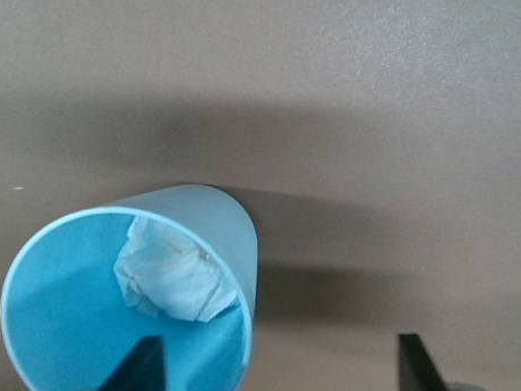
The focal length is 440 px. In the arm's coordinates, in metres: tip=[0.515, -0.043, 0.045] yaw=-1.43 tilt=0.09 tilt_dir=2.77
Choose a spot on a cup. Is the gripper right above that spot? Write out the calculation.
Cup: pixel (69, 325)
Going straight down, the gripper lands at: (292, 287)
Offset right in the image: about -0.082 m
Offset up in the image: about 0.006 m (measured parallel to the ground, though from here the point appears below the landing spot)
Image right, in the arm's axes = (cos(yaw), sin(yaw)) = (cos(-1.43), sin(-1.43)) = (0.140, -0.990)
Image up, in the arm's axes = (-sin(yaw), cos(yaw)) = (0.990, 0.140)
Move = offset right * image right + offset up * image up = -0.082 * (0.140, -0.990) + 0.006 * (0.990, 0.140) = (-0.006, 0.082) m
Target = tip + move = (0.515, -0.043) + (-0.006, 0.082) = (0.509, 0.039) m
Length of the move = sqrt((-0.006)^2 + 0.082^2) = 0.082 m
Lined up (within 0.02 m)? 0.082 >= 0.02, so no
